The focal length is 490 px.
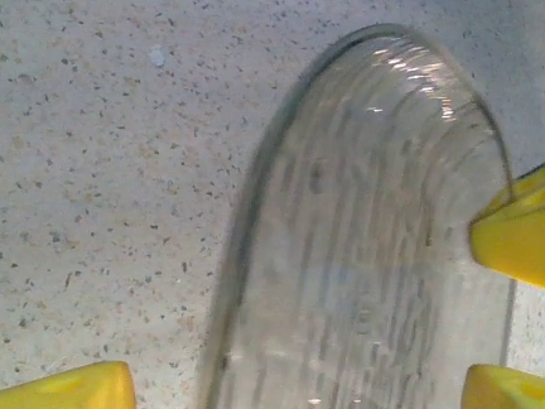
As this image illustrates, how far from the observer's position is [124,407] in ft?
0.298

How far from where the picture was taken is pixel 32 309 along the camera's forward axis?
18.1cm

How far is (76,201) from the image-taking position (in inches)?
7.67

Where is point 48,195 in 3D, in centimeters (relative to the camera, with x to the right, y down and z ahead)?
(-8.5, -0.4, 18.9)

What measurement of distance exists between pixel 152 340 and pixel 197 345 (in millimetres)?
21

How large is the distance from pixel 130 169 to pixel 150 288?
0.166 feet

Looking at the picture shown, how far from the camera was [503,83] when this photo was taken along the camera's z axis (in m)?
0.394

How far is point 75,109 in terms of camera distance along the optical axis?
199 millimetres

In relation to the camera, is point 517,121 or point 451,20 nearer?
point 451,20

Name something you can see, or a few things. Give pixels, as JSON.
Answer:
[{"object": "glass plate", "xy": [366, 288]}]

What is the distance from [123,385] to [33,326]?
109 millimetres

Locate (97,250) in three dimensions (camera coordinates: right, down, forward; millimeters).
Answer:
(-69, 18, 197)

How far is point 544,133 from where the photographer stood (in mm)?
423

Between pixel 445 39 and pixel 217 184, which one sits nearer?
pixel 217 184

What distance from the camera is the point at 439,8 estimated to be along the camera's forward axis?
0.355 metres

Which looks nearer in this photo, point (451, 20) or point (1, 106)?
point (1, 106)

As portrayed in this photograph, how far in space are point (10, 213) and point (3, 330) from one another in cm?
4.1

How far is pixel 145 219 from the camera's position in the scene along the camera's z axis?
21.0cm
